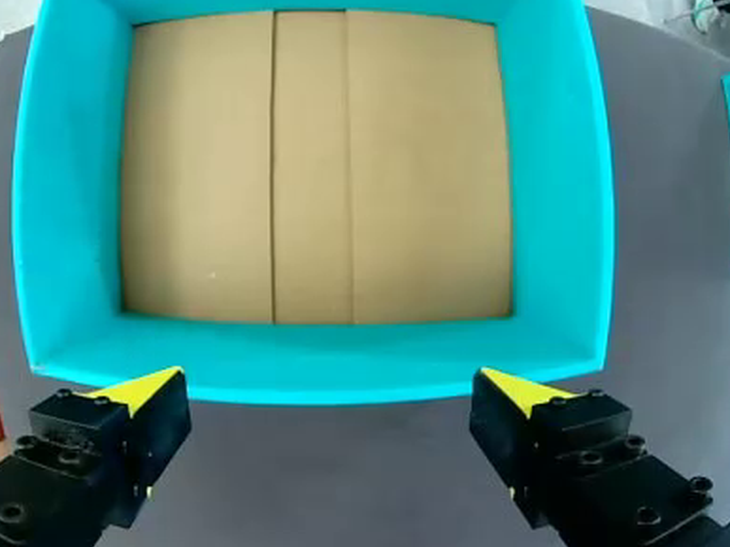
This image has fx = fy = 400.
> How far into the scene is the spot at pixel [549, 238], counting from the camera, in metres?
0.283 metres
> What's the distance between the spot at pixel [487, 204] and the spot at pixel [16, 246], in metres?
0.368 metres
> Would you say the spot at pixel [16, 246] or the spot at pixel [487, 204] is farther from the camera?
The spot at pixel [487, 204]
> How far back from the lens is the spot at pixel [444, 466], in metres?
0.376 metres
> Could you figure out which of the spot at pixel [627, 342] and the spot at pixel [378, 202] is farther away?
The spot at pixel [627, 342]
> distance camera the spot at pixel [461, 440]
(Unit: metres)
0.373 metres
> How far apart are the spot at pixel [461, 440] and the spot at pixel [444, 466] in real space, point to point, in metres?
0.035 metres
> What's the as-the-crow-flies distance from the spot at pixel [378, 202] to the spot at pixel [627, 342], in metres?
0.327 metres
